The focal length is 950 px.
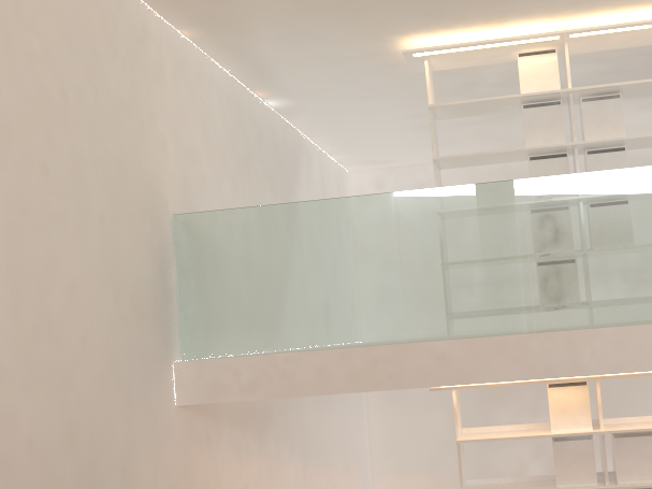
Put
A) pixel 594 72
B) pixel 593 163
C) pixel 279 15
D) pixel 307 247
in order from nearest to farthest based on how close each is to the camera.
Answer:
1. pixel 307 247
2. pixel 279 15
3. pixel 593 163
4. pixel 594 72

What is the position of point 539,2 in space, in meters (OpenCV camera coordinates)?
(1.20, -1.36, 5.34)

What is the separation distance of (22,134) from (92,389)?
108cm

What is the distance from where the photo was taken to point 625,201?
457cm

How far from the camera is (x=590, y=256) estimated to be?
459cm

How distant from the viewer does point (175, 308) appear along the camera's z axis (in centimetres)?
499

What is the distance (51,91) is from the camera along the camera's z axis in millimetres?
3921

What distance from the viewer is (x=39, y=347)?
3.62m

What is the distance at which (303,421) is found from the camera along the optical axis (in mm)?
7363

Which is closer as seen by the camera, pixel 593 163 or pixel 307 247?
pixel 307 247

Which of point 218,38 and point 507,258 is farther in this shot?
point 218,38

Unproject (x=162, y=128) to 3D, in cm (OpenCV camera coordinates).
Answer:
(-85, -61, 508)

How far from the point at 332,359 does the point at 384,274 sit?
50 centimetres

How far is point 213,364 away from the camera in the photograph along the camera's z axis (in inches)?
191

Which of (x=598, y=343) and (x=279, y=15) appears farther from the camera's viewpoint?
(x=279, y=15)

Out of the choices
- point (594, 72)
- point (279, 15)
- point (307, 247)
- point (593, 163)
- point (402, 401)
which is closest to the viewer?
point (307, 247)

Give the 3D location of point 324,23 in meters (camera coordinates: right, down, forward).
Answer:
(0.00, -1.26, 5.47)

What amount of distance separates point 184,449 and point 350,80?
2.97m

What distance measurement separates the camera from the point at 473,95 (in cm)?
734

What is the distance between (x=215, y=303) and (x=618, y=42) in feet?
9.89

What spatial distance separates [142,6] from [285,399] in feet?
10.2

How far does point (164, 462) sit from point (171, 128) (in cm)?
177

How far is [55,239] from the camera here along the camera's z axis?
3.83m
